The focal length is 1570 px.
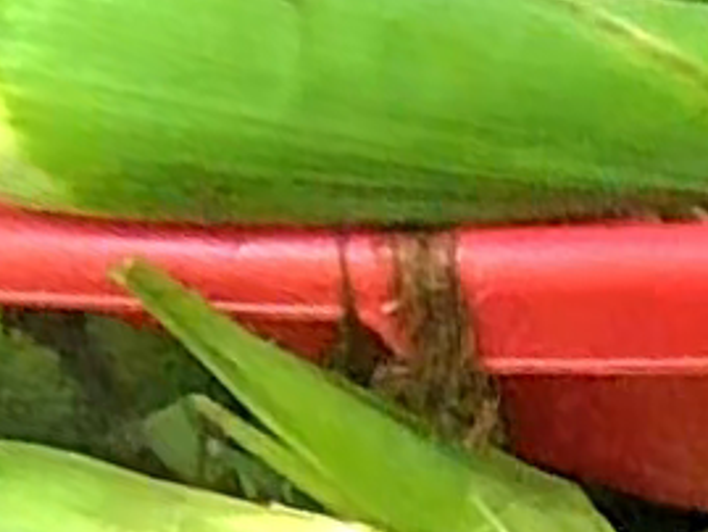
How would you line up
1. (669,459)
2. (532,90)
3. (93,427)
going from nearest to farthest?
1. (532,90)
2. (669,459)
3. (93,427)

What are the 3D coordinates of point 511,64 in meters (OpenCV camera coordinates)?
(0.036, -0.046, 0.356)

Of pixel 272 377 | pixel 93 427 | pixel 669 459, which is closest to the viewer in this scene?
pixel 272 377

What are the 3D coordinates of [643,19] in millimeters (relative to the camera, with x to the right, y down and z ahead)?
(67, -57, 362)

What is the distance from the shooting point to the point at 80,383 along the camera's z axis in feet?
1.804

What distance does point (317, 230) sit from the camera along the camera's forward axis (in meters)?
0.380

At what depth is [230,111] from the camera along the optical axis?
35.6cm

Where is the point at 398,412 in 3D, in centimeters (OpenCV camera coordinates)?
(1.2, 3.9, 41.3)

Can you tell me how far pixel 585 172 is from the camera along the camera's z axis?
1.190 feet

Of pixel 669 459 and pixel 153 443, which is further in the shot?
pixel 153 443

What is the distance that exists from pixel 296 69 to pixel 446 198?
47 millimetres

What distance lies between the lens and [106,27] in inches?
13.88

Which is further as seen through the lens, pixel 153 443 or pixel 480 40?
pixel 153 443

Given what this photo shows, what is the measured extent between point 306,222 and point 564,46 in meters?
0.074

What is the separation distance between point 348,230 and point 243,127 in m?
0.039

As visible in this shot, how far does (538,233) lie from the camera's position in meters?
0.374

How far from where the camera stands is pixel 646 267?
0.375m

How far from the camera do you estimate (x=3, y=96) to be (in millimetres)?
360

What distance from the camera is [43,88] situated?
14.07 inches

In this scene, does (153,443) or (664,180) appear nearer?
(664,180)

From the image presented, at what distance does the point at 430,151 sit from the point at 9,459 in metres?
0.159

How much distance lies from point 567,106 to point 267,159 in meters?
0.070
